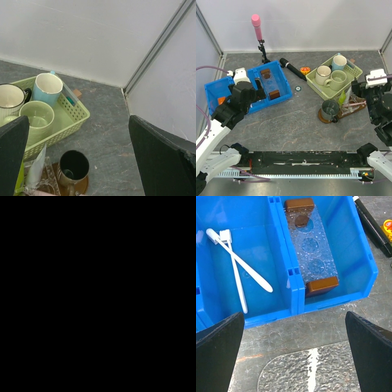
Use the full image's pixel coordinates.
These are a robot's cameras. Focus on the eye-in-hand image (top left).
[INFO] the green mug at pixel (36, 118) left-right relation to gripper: left
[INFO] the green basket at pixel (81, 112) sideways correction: 6mm right
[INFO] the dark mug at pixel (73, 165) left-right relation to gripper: left
